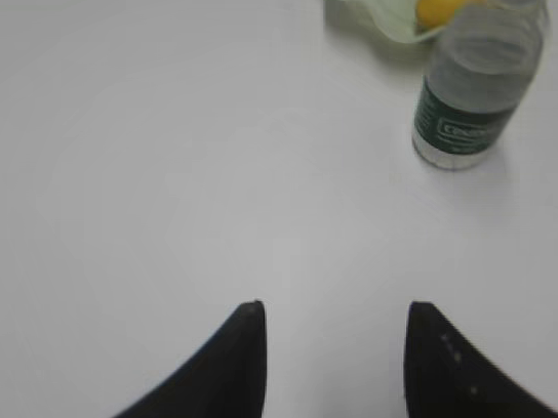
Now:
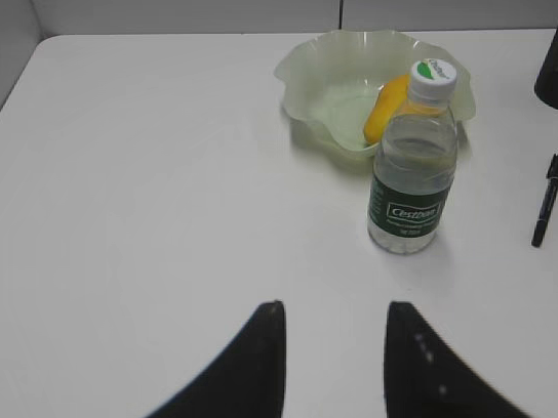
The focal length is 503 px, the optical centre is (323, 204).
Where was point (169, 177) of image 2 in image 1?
[182, 67]
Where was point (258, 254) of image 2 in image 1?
[286, 168]
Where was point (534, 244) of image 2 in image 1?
out of view
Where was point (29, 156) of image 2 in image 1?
[23, 39]
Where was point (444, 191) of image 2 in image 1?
[513, 107]
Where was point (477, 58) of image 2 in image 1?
out of view
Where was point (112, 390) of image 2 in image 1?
[134, 322]
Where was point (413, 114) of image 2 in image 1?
[486, 11]
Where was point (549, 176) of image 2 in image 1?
out of view
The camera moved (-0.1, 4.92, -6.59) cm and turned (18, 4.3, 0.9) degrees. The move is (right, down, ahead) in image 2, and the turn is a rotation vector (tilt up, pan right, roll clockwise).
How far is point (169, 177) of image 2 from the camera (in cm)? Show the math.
Same point in image 1: (182, 67)
Lens distortion: small
Corrected for the turn = (182, 67) rotated by (-18, -4.3, -0.9) degrees = (145, 230)
Disparity in y = 230 - 177 = 53 px
Pixels from centre = 230 - 204 = 26 px
Depth = (focal length * move down - pixels from centre * move ahead) / disparity = (503 * 4.92 - 26 * (-6.59)) / 53 = (2474.76 - (-171.34)) / 53 = 2646.1 / 53 = 49.9 cm
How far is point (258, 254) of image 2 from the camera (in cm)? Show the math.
Same point in image 1: (286, 168)
Lens distortion: small
Corrected for the turn = (286, 168) rotated by (-18, -4.3, -0.9) degrees = (247, 330)
Disparity in y = 330 - 254 = 76 px
Pixels from centre = 330 - 204 = 126 px
Depth = (focal length * move down - pixels from centre * move ahead) / disparity = (503 * 4.92 - 126 * (-6.59)) / 76 = (2474.76 - (-830.34)) / 76 = 3305.1 / 76 = 43.5 cm
